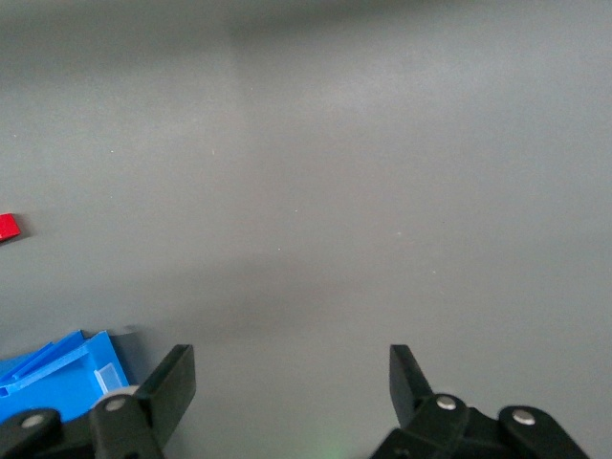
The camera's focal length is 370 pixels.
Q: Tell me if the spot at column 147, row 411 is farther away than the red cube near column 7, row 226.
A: No.
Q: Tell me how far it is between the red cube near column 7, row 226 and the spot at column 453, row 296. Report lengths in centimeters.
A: Roughly 71.6 centimeters in a straight line.
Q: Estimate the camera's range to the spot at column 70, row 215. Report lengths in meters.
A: Roughly 0.581 meters.
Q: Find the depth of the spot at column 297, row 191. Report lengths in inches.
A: Roughly 22.3 inches.
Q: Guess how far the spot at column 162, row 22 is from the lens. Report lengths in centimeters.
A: Somewhere near 51.5 centimeters.
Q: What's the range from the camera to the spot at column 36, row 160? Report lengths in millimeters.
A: About 562 millimeters from the camera.
